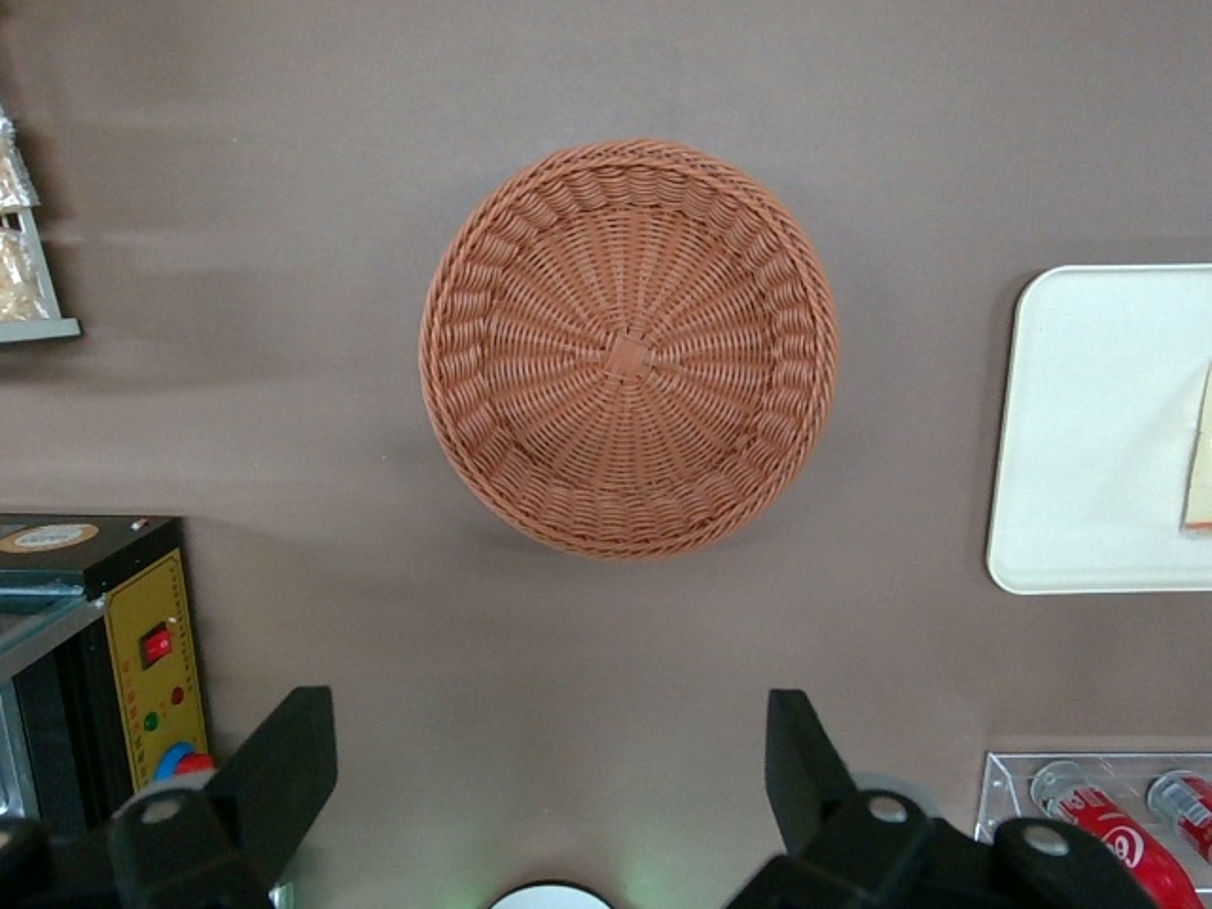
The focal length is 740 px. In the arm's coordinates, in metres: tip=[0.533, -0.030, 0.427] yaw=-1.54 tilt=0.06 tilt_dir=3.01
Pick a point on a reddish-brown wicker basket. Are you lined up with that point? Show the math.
Reddish-brown wicker basket: at (629, 332)
Going straight down, the gripper lands at: (596, 415)
Offset right in the image ≈ 0.025 m
Offset up in the image ≈ 0.063 m
Image right, in the arm's axes = (cos(yaw), sin(yaw)) = (cos(-1.54), sin(-1.54)) = (0.031, -1.000)
Image up, in the arm's axes = (-sin(yaw), cos(yaw)) = (1.000, 0.031)
Move = offset right × image right + offset up × image up = 0.025 × (0.031, -1.000) + 0.063 × (1.000, 0.031) = (0.064, -0.023) m
Target = tip + move = (0.533, -0.030) + (0.064, -0.023) = (0.597, -0.053) m
Length of the move = √(0.064² + (-0.023)²) = 0.068 m
Lined up (within 0.02 m)? 0.068 ≥ 0.02, so no
